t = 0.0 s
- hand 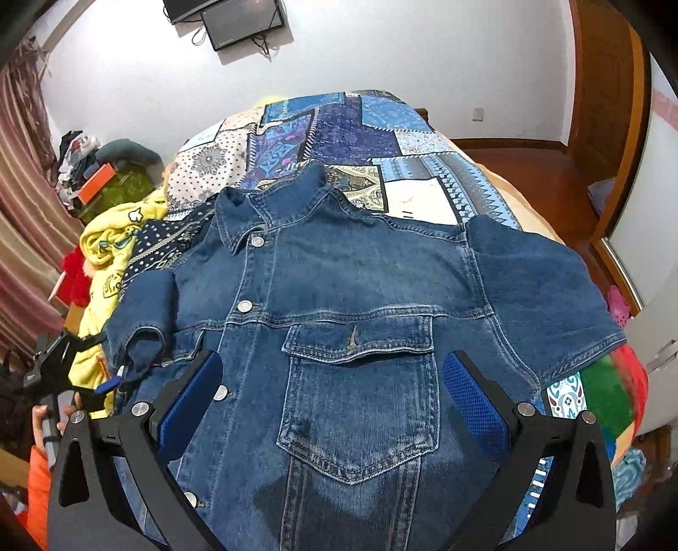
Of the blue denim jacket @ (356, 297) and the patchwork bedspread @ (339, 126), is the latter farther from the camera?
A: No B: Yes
B: Yes
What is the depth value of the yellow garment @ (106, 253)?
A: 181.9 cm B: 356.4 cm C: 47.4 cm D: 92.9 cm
C: 47.4 cm
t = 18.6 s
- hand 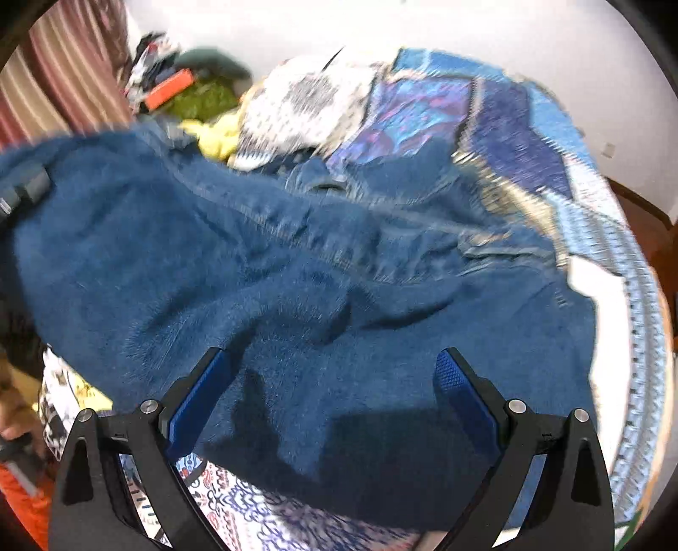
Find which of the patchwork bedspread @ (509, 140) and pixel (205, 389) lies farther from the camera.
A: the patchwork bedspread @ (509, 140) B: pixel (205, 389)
A: the patchwork bedspread @ (509, 140)
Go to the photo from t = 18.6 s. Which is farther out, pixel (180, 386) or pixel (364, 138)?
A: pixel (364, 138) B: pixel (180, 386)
A: pixel (364, 138)
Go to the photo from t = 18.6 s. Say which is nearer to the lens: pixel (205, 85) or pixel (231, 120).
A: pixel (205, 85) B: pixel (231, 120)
B: pixel (231, 120)
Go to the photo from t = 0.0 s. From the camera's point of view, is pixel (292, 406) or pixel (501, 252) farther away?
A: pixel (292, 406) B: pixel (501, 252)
B: pixel (501, 252)
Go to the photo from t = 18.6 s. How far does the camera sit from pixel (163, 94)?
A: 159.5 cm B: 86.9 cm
B: 86.9 cm
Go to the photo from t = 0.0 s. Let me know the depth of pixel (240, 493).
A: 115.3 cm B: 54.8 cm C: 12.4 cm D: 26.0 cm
C: 12.4 cm
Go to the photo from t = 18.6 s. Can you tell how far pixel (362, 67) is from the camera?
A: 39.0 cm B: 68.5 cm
A: 39.0 cm
